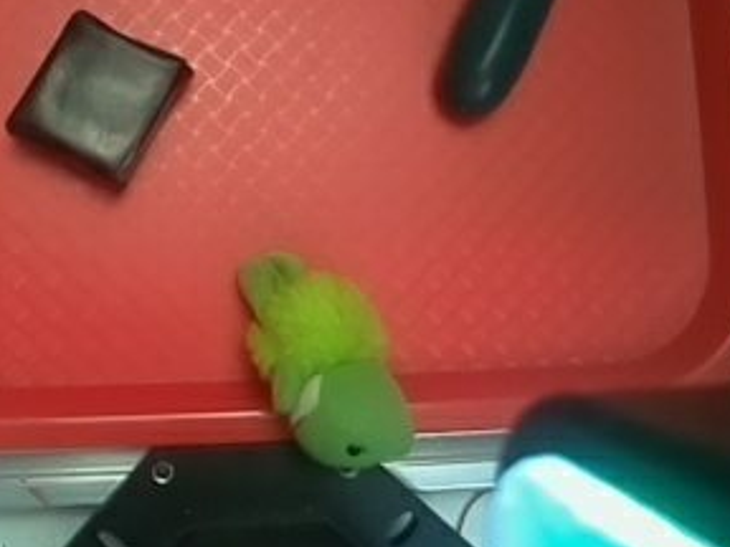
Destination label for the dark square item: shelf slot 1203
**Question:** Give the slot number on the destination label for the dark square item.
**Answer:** The dark square item should go to shelf slot 1203.

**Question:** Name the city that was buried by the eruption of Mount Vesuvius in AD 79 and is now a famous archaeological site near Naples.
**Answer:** The city was Pompeii.

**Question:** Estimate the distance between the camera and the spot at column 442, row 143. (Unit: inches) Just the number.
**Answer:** 11.9

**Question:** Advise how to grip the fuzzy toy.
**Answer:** Gently, around its soft middle.

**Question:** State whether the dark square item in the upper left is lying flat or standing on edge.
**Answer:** It is lying flat.

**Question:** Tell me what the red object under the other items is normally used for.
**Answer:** It is a tray, normally used for carrying or holding items.

